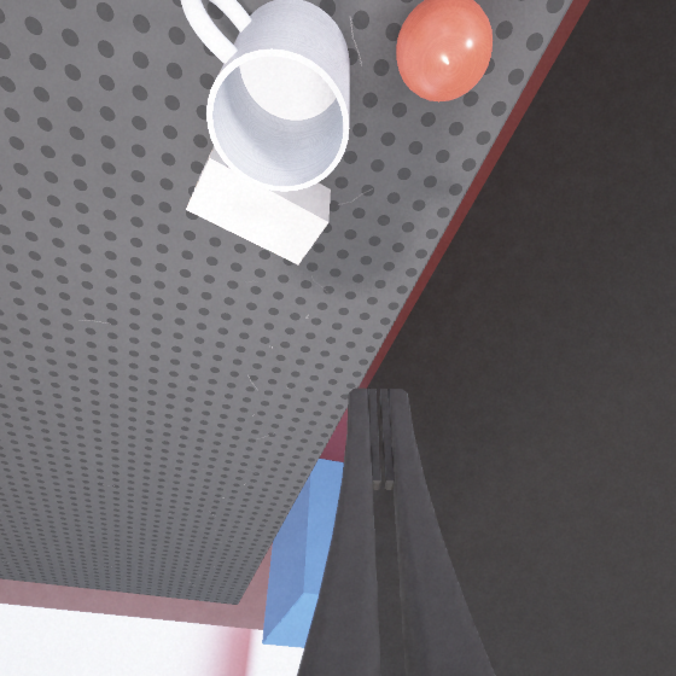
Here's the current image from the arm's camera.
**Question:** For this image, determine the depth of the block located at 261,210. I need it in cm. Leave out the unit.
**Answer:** 36

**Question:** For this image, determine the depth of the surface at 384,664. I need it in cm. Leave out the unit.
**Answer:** 114

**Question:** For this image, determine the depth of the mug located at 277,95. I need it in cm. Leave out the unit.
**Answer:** 35

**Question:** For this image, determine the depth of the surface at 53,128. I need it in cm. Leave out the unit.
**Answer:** 37

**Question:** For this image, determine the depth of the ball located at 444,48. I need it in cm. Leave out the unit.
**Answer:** 28

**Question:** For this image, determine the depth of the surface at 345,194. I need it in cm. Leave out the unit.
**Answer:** 40

